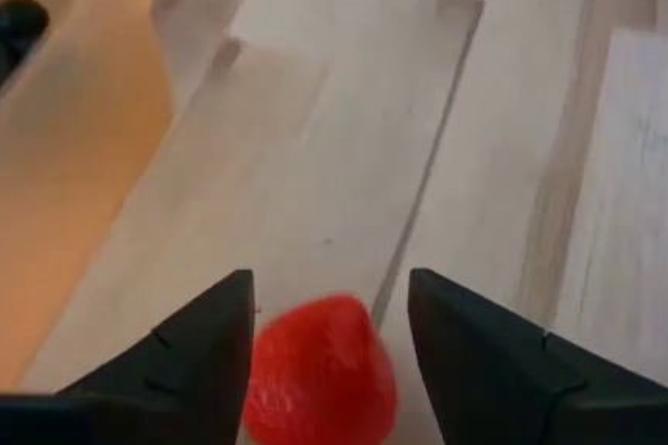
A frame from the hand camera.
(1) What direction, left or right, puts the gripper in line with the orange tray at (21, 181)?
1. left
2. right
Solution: 1
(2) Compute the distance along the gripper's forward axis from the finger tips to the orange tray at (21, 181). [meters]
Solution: 0.013 m
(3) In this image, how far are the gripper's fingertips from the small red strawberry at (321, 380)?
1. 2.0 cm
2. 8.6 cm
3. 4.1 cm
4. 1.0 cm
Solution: 1
